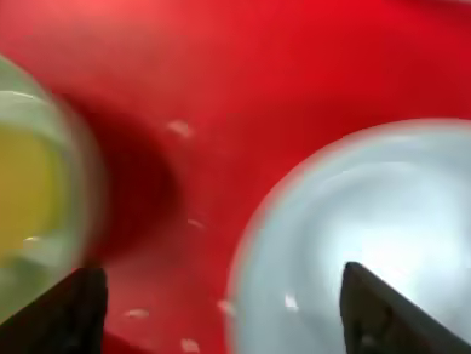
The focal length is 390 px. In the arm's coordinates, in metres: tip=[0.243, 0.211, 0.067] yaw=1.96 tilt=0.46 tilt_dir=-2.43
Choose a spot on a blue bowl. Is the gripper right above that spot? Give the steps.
Blue bowl: pixel (420, 246)
Going straight down, the gripper lands at: (249, 218)
Gap right in the picture ≈ 0.068 m
Gap up in the picture ≈ -0.007 m
Picture right, in the arm's axes = (cos(yaw), sin(yaw)) = (cos(1.96), sin(1.96)) = (-0.379, 0.925)
Picture up, in the arm's axes = (-sin(yaw), cos(yaw)) = (-0.925, -0.379)
Move = gap right × picture right + gap up × picture up = 0.068 × (-0.379, 0.925) + (-0.007) × (-0.925, -0.379) = (-0.019, 0.066) m
Goal = tip + move = (0.243, 0.211) + (-0.019, 0.066) = (0.224, 0.277) m
Length of the move = √((-0.019)² + 0.066²) = 0.069 m
Lined up (within 0.02 m)? 0.069 ≥ 0.02, so no
